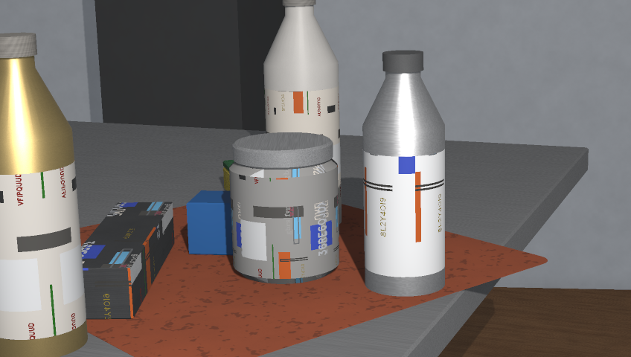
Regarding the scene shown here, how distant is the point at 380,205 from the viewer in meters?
0.82

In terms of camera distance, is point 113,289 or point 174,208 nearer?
point 113,289

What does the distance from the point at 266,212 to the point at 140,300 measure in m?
0.11

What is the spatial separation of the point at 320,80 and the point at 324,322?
279 millimetres

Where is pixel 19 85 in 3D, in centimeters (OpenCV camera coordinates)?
(-18.6, -5.9, 70.3)

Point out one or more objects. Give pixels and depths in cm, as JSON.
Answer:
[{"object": "bottle", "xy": [404, 183], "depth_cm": 81.2}, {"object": "box", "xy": [126, 258], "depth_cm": 81.2}]

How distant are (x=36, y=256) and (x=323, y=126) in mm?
354

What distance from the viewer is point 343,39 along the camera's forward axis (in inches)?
124.64

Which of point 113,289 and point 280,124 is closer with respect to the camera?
point 113,289

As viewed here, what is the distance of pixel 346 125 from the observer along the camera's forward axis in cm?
322.0

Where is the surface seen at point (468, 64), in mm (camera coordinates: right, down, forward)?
(427, -319, 3131)

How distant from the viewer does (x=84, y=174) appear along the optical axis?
127.5cm

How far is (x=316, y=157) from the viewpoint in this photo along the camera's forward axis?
853 mm

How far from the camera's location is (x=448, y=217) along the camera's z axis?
3.443 feet

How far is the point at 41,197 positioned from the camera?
27.82 inches

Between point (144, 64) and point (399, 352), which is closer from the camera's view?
point (399, 352)

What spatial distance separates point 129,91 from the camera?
223.2 centimetres

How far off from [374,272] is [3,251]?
275mm
